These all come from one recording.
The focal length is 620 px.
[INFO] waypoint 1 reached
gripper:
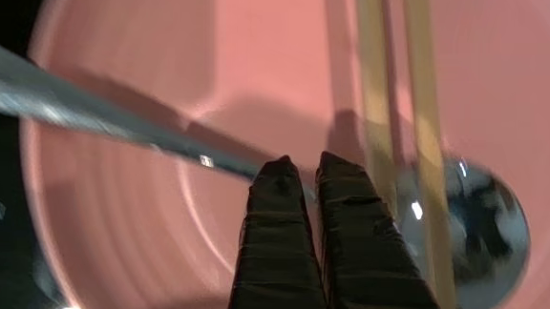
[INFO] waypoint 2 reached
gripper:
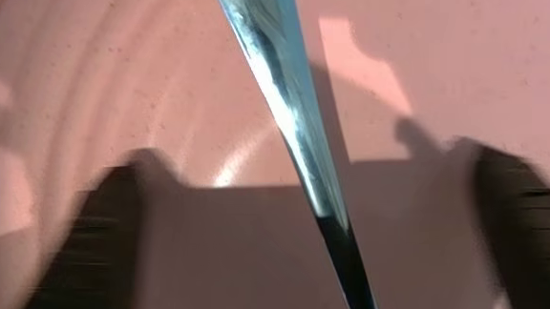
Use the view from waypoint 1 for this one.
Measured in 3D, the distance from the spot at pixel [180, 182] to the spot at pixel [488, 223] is 3.9 in.
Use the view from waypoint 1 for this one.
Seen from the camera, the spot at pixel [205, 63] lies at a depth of 7.9 in.
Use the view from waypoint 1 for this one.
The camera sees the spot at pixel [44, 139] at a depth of 7.0 in.
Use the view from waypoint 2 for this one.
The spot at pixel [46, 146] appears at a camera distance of 4.8 in.
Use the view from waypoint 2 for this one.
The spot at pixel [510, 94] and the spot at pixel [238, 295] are 2.8 in apart.
